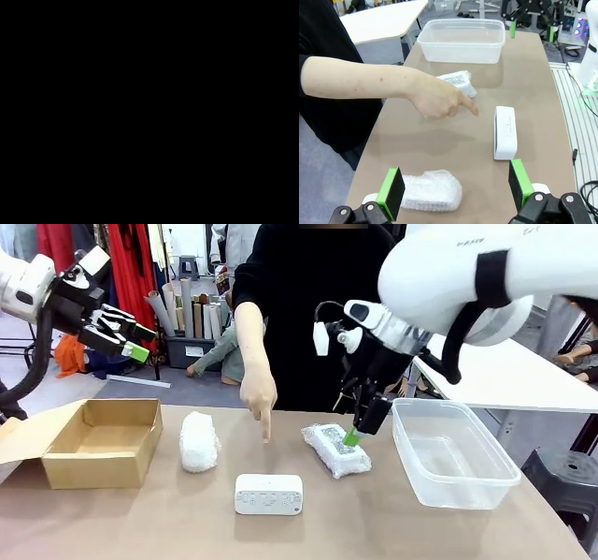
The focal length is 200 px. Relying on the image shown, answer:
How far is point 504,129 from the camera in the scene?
1.505 ft

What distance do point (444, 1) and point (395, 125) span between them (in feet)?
11.53

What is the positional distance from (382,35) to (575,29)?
2477mm

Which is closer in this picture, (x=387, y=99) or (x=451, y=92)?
(x=451, y=92)

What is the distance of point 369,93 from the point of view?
0.37 metres

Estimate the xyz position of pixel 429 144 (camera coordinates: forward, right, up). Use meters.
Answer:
(0.534, -0.052, -0.091)

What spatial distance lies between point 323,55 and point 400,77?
29.5 cm

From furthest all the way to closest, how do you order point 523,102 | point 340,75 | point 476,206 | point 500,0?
point 500,0 > point 523,102 > point 476,206 > point 340,75

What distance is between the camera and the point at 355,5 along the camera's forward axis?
369.3 centimetres

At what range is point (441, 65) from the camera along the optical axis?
2.472ft

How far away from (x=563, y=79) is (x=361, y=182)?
0.94 metres

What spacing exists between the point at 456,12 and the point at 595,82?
3016 mm

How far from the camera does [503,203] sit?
0.41m

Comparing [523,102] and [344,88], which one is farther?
[523,102]

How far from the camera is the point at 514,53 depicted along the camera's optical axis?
0.76m

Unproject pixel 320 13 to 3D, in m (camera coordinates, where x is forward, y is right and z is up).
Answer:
(0.422, -0.367, 0.281)

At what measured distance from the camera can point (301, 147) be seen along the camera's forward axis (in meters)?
1.74

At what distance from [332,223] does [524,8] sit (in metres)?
0.45

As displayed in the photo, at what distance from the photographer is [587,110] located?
69.7cm

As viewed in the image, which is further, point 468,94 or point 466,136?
point 468,94

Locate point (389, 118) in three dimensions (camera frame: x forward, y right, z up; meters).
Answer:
(0.610, -0.188, -0.021)

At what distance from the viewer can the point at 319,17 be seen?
16.66 inches

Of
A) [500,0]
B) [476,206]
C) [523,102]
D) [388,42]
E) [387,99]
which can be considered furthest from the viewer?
[500,0]
